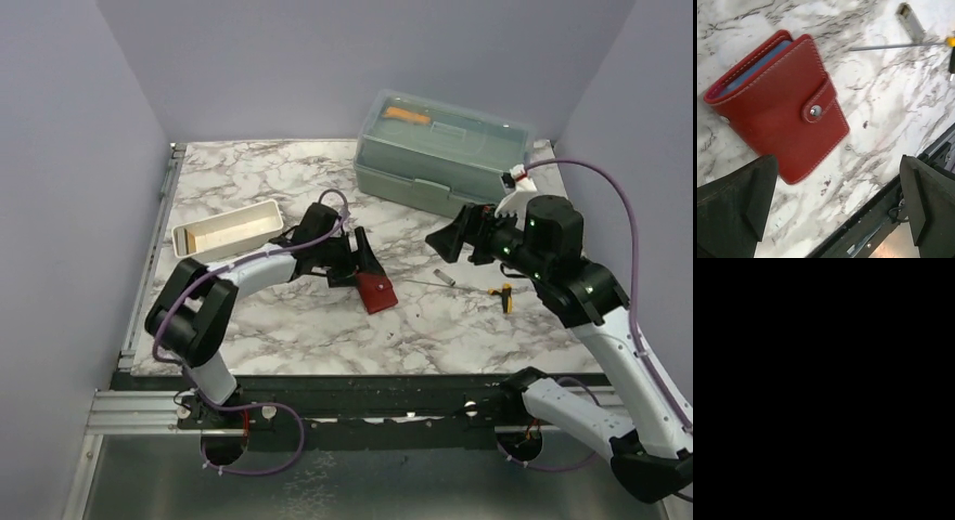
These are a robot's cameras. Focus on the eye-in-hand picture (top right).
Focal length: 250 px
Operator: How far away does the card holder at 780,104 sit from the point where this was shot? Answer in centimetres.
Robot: 17.5 cm
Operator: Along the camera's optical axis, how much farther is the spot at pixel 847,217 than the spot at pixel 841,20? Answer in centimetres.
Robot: 14.0 cm
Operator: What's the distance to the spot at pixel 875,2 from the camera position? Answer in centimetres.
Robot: 22.8 cm
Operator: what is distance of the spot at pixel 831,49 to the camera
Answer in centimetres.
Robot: 21.5 cm
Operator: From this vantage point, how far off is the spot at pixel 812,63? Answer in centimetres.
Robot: 18.1 cm
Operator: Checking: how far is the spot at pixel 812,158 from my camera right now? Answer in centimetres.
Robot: 22.0 cm
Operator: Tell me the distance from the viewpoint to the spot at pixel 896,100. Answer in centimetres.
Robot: 32.0 cm
